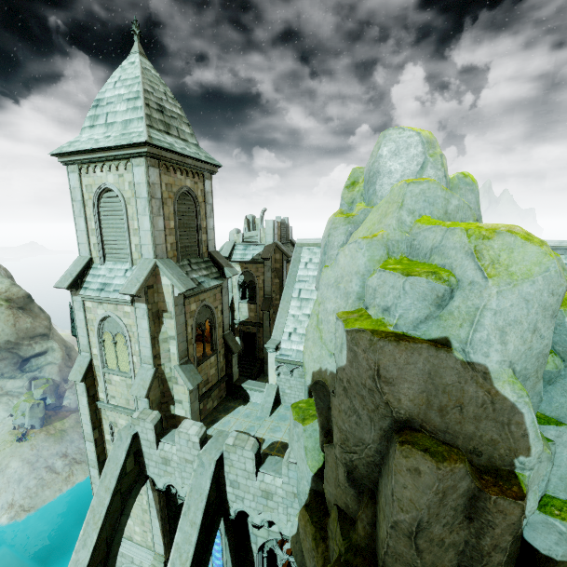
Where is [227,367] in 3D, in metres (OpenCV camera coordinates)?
(-3.48, 5.23, 18.46)

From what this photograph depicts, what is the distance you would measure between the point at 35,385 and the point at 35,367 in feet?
18.0

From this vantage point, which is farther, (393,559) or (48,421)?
(48,421)

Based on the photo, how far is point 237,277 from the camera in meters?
28.2

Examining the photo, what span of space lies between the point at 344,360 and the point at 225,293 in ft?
41.3

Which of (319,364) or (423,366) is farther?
(319,364)

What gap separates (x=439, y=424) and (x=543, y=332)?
2.35 metres

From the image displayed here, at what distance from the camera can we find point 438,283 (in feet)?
17.7

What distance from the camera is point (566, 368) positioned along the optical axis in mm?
5987

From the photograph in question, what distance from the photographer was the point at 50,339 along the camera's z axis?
193ft

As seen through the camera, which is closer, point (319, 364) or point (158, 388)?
point (319, 364)

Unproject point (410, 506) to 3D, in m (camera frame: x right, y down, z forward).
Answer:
(2.05, 3.62, 4.79)

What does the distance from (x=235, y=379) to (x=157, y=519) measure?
7856 mm

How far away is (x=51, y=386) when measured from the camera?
176 feet

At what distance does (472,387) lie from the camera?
5134 millimetres

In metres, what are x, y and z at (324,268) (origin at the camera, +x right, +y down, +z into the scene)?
(1.23, -0.44, 9.01)

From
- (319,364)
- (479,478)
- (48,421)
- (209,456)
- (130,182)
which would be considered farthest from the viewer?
(48,421)

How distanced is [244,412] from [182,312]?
7.14 metres

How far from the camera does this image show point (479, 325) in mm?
5077

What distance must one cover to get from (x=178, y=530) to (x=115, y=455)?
4.17m

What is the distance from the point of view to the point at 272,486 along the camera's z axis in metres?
11.2

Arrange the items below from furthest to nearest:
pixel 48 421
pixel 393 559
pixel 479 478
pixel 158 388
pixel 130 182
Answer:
pixel 48 421 > pixel 158 388 > pixel 130 182 > pixel 393 559 > pixel 479 478

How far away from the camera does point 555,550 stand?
5724mm
